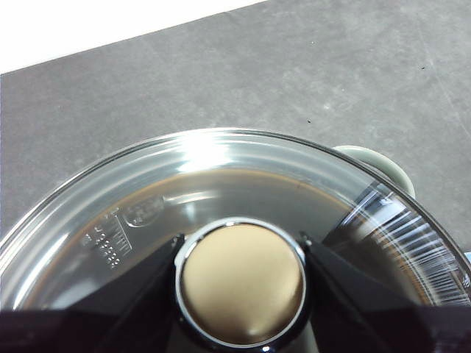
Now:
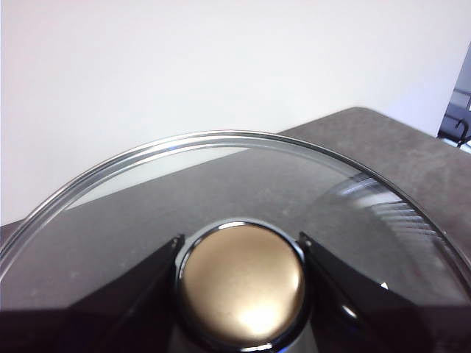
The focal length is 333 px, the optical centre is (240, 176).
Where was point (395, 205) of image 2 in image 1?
moved
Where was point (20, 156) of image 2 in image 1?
out of view
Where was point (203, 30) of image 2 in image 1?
out of view
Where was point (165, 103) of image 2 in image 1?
out of view
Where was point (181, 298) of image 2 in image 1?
on the gripper
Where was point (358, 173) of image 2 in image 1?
moved
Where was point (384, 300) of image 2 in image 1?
on the gripper
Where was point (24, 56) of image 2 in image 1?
out of view
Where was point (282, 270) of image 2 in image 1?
moved
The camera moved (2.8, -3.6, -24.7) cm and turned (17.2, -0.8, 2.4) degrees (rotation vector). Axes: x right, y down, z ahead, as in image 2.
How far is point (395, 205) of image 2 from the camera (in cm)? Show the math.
Same point in image 1: it moved, so can't triangulate
Estimated depth ≈ 17.6 cm
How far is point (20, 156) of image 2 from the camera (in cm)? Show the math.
Same point in image 1: out of view, so can't triangulate
Estimated depth ≈ 65.3 cm
